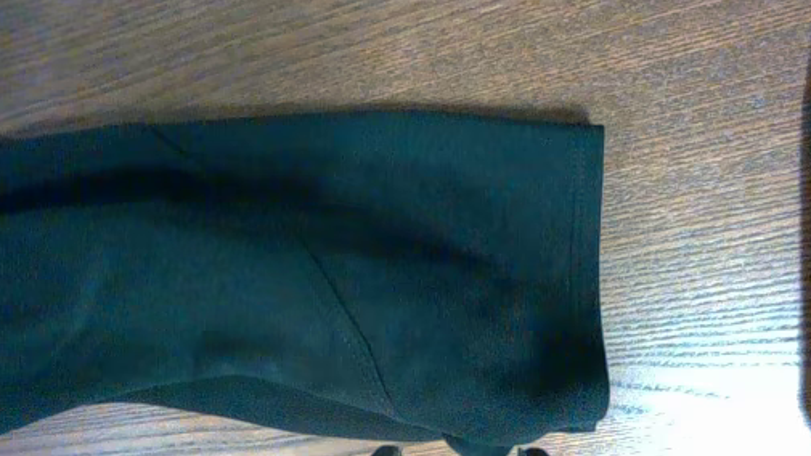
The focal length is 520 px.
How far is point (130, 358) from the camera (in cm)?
22.7
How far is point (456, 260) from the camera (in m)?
0.21
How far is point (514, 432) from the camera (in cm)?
21.2
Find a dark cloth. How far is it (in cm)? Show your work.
Pixel: (313, 275)
Edge pixels: (278, 118), (278, 427)
Size in pixels = 427 - 118 = 309 px
Actual size ≈ 13.6 cm
Depth = focal length × actual size / size in pixels = 520 × 13.6 / 309 = 22.9 cm
